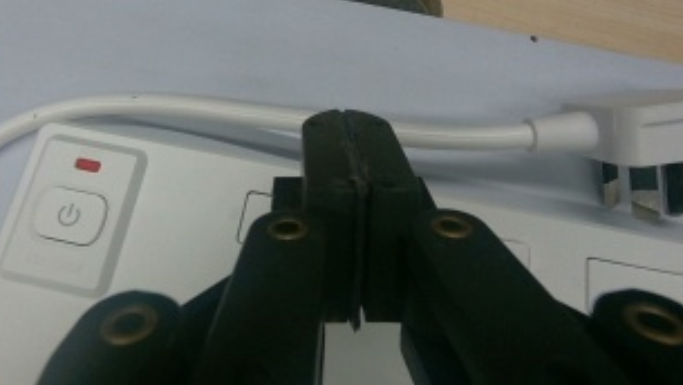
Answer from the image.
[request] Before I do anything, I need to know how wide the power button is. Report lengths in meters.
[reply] 0.012
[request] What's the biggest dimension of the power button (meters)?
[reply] 0.018
